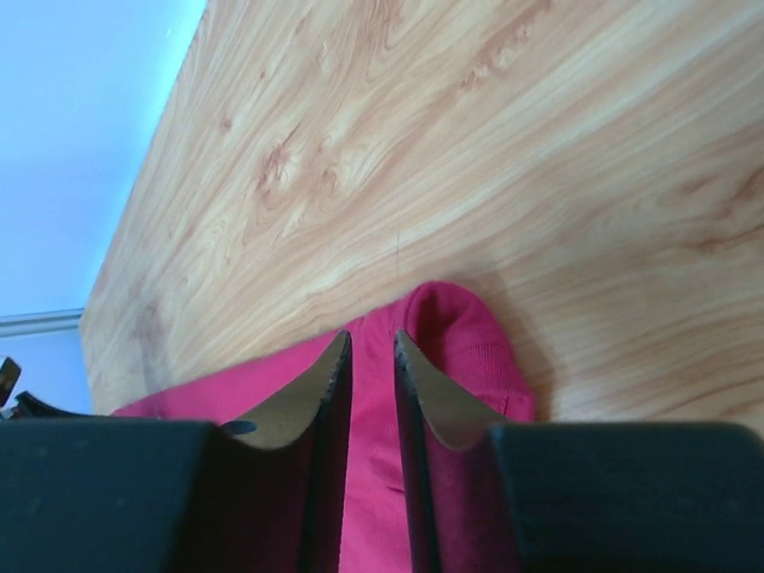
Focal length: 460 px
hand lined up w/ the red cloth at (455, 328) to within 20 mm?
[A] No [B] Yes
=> [A] No
